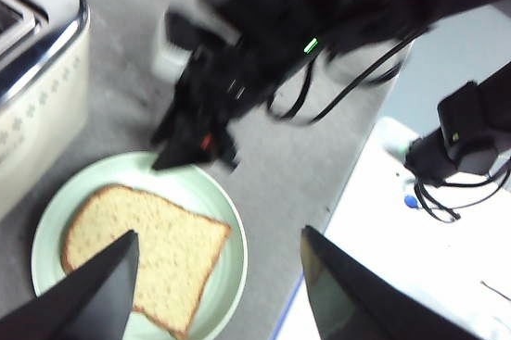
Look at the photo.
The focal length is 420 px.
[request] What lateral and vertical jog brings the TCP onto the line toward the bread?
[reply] 4.1 centimetres left; 18.1 centimetres down
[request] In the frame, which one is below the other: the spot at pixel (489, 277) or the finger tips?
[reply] the spot at pixel (489, 277)
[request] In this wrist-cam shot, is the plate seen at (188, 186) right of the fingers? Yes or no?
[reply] no
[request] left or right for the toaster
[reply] left
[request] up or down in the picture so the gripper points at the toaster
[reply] up
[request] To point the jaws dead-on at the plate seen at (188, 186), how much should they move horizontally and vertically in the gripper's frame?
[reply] 3.7 centimetres left; 14.3 centimetres down
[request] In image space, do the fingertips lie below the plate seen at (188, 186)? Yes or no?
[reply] yes
